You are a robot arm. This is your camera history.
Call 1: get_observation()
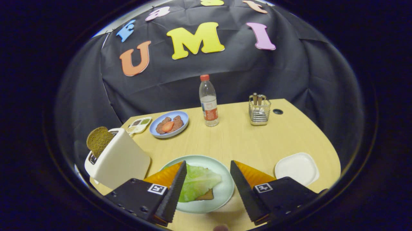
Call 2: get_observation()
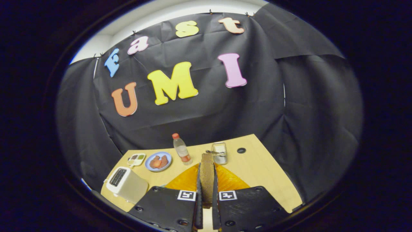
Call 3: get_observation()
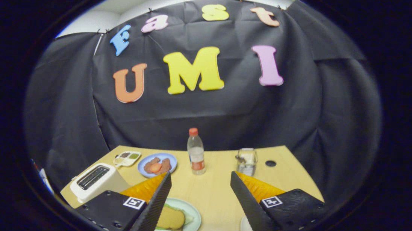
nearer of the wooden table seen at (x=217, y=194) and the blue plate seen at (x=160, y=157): The wooden table.
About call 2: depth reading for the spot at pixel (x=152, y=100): 749 mm.
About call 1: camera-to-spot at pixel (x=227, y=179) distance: 207 mm.
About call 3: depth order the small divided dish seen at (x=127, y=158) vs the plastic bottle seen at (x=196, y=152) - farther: The small divided dish.
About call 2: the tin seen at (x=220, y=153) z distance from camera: 507 mm.
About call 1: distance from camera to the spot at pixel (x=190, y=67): 616 mm.
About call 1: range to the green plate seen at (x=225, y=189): 182 mm.
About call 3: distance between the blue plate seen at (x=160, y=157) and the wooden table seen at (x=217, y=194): 386 mm.
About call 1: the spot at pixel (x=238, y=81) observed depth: 660 mm.
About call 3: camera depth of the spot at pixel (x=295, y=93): 634 mm.
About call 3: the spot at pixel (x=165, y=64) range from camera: 710 mm.
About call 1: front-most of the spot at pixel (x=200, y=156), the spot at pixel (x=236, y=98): The spot at pixel (x=200, y=156).
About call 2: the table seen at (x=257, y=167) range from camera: 415 mm.
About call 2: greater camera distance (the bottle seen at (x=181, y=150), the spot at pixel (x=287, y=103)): The spot at pixel (x=287, y=103).
